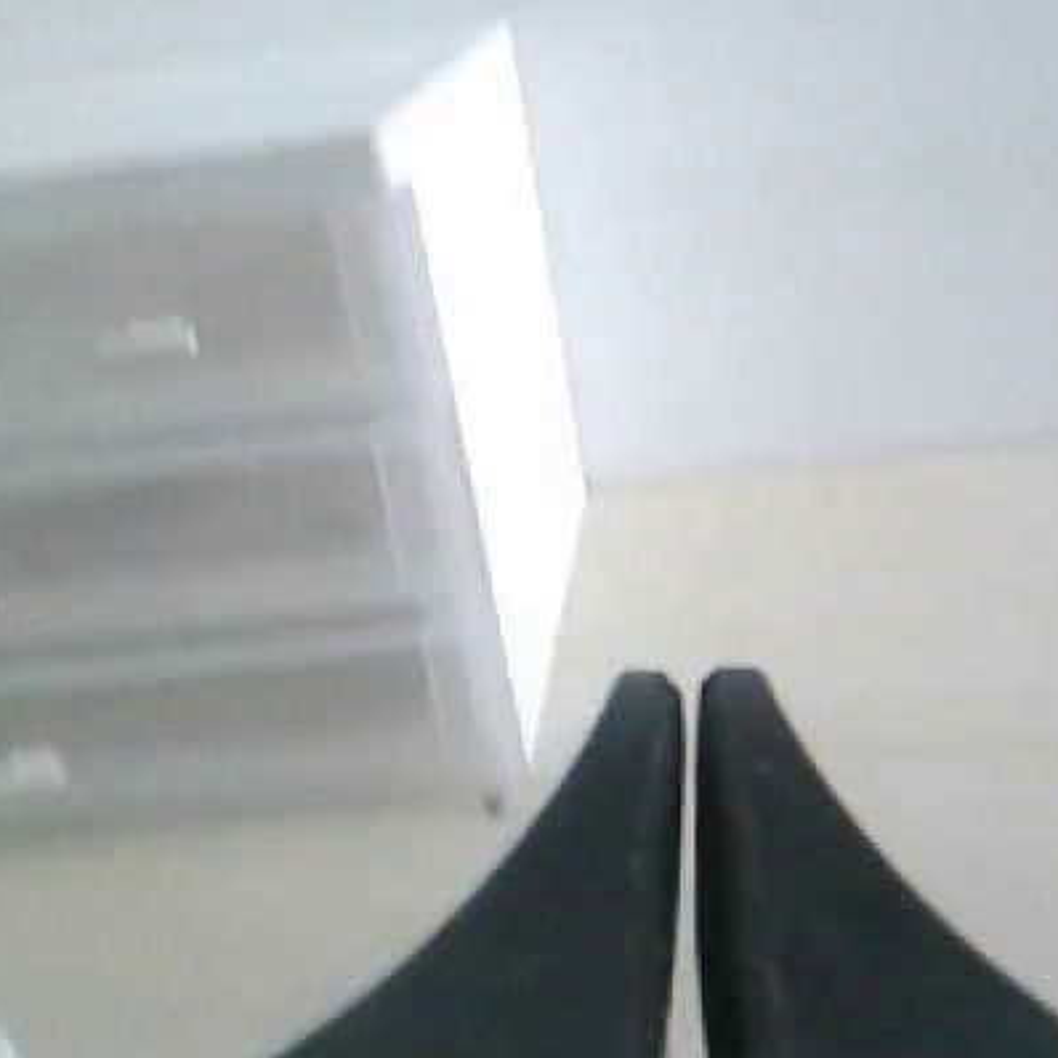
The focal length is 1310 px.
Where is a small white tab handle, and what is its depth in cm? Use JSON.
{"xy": [168, 333], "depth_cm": 43.7}
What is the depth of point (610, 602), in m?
0.593
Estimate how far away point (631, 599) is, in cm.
59.3
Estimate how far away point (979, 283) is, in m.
0.671
